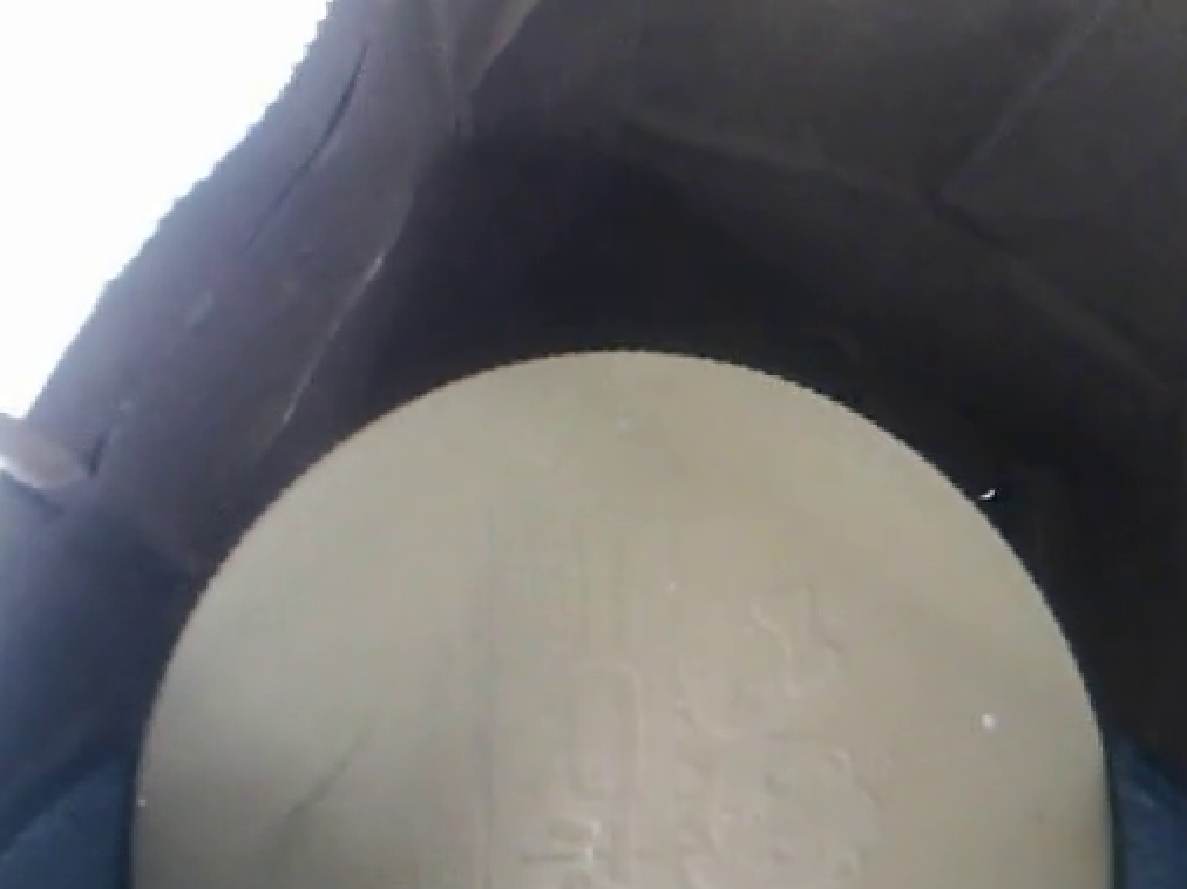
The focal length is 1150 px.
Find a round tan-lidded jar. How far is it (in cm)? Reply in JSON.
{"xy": [615, 751], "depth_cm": 11.0}
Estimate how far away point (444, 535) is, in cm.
11.4
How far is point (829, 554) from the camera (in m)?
0.115
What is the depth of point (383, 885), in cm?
10.6
